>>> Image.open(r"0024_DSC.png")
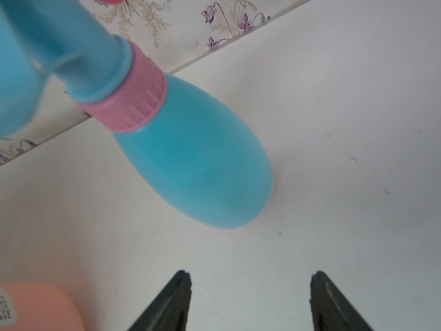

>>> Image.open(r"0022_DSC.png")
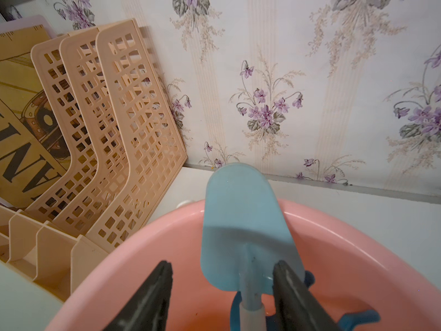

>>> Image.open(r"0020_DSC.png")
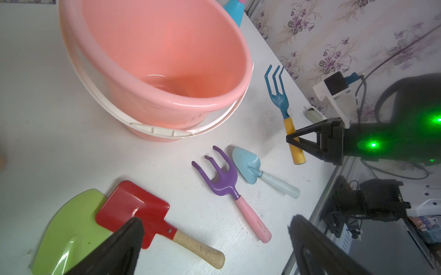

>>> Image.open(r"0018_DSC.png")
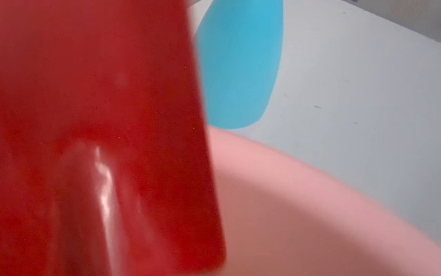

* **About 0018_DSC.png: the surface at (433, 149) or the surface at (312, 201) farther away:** The surface at (433, 149)
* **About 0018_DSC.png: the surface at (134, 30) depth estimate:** 8 cm
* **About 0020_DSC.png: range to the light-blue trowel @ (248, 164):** 38 cm
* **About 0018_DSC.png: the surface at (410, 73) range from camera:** 47 cm
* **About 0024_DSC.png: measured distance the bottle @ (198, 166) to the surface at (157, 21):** 26 cm
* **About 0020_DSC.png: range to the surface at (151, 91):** 14 cm
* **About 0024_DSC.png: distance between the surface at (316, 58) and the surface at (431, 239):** 20 cm
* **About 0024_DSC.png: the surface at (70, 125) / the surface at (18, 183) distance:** 11 cm
